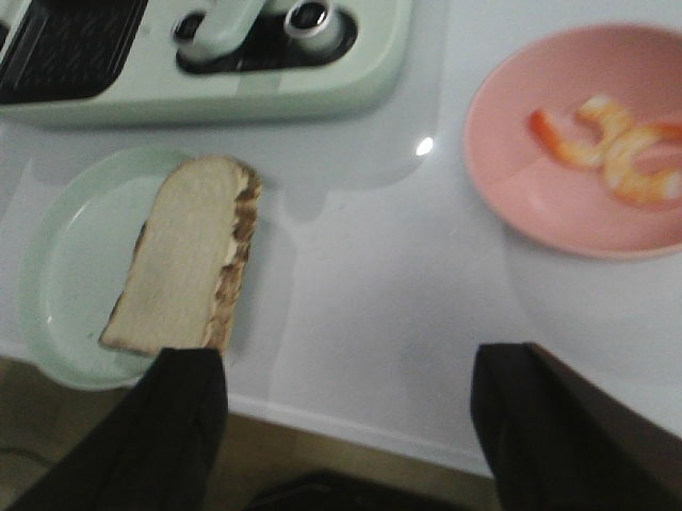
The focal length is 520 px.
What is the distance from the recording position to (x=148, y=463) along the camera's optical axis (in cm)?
7.8

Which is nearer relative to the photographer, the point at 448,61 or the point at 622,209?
the point at 622,209

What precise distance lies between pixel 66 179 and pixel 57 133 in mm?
57

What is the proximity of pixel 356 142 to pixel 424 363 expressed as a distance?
0.16 meters

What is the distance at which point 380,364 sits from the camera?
30.4cm

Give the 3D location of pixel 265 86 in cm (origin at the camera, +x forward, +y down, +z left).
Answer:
(33.6, -10.0, 4.6)

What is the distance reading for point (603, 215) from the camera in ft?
0.93

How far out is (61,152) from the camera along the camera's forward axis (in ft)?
1.54

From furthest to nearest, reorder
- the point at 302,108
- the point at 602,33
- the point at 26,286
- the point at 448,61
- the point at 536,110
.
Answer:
the point at 26,286, the point at 448,61, the point at 302,108, the point at 536,110, the point at 602,33

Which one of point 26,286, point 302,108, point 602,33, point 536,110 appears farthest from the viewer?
point 26,286

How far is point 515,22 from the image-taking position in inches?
14.33

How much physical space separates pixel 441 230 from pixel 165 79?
218 mm

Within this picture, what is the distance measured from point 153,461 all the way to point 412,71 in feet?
1.13

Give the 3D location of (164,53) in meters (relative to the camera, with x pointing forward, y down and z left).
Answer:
(0.380, -0.136, 0.125)

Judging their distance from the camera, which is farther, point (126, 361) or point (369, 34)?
point (126, 361)

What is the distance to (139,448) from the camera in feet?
0.27

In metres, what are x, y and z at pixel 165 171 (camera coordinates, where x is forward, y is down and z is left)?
(0.407, -0.055, 0.133)

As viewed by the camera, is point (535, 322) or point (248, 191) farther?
point (248, 191)

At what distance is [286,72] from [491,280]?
7.09 inches

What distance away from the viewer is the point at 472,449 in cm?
27.2

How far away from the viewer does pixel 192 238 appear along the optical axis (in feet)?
1.09

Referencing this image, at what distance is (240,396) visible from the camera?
326 mm

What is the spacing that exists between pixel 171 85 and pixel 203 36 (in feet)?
0.23
